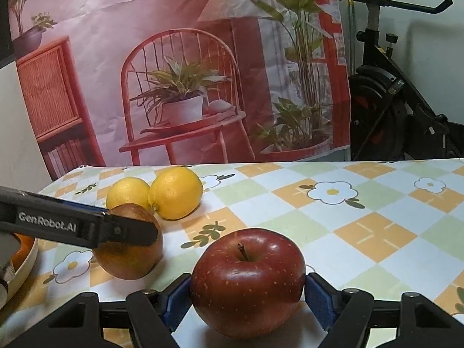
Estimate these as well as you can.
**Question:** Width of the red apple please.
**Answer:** Around 5.2 centimetres

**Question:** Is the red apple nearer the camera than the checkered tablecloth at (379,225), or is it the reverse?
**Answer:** The red apple

